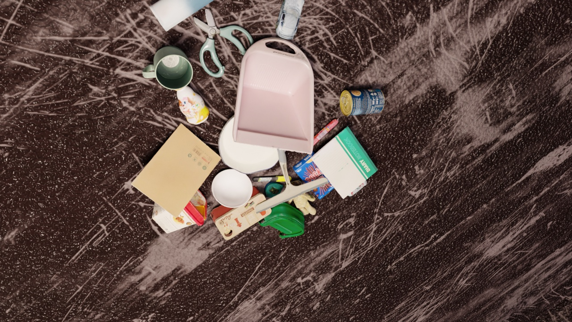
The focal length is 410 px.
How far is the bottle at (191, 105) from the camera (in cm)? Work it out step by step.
Edges: (182, 88), (202, 122)
Actual size ~ 10.3 cm
Size in pixels = sqrt((202 - 182)**2 + (122 - 88)**2) = 39 px
Depth = focal length * actual size / size in pixels = 410 * 10.3 / 39 = 108.3 cm
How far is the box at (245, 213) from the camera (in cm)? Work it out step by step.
Edges: (216, 226), (266, 198)
Actual size ~ 17.6 cm
Size in pixels = sqrt((266 - 216)**2 + (226 - 198)**2) = 57 px
Depth = focal length * actual size / size in pixels = 410 * 17.6 / 57 = 126.6 cm
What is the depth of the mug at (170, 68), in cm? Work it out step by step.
Edges: (153, 58), (192, 77)
Actual size ~ 10.3 cm
Size in pixels = sqrt((192 - 153)**2 + (77 - 58)**2) = 43 px
Depth = focal length * actual size / size in pixels = 410 * 10.3 / 43 = 98.2 cm
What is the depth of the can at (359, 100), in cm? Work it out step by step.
Edges: (339, 103), (384, 101)
Actual size ~ 13.4 cm
Size in pixels = sqrt((384 - 339)**2 + (103 - 101)**2) = 45 px
Depth = focal length * actual size / size in pixels = 410 * 13.4 / 45 = 122.1 cm
